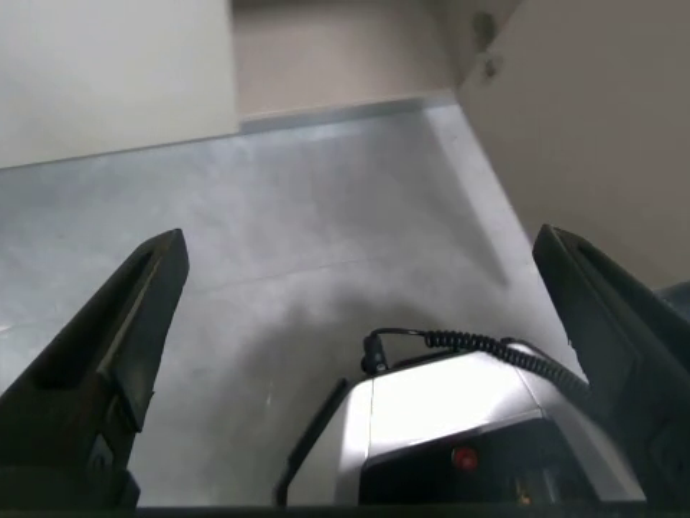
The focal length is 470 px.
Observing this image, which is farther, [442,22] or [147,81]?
[442,22]

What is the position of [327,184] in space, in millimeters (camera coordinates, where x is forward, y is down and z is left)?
(819, -129, 32)

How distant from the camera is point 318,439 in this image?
0.536 m

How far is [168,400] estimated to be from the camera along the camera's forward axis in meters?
0.716

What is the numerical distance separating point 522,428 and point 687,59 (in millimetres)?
430

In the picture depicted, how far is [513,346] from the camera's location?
0.592 metres

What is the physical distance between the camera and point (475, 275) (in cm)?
85.8

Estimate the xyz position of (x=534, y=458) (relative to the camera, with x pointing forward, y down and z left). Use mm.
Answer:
(572, 244, -231)

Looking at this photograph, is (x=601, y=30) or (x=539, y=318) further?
(x=539, y=318)

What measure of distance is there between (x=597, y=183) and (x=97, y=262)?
73.0cm

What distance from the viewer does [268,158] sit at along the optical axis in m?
0.801

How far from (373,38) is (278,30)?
147 millimetres

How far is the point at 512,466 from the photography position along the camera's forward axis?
0.563 metres

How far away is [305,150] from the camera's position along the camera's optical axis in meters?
0.814

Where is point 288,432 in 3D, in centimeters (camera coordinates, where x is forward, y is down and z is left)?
(74.9, 28.0, 9.2)

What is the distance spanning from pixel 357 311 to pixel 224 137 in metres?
0.371

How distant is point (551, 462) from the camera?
57.6 centimetres

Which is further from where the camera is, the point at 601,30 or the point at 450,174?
the point at 450,174

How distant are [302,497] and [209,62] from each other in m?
0.481

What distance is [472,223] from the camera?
2.856 ft

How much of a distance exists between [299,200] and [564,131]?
41.5 cm
